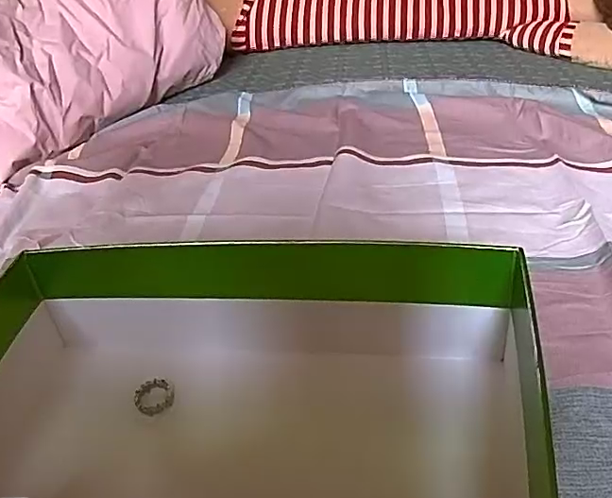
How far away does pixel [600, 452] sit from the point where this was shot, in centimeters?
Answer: 23.3 centimeters.
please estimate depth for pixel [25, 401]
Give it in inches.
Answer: 11.9 inches.
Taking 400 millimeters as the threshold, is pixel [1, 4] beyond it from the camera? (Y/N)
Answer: Y.
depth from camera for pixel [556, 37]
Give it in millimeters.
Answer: 799 millimeters.
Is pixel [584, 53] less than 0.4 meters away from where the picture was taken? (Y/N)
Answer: N.
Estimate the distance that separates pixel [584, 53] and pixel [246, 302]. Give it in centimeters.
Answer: 71.8 centimeters.
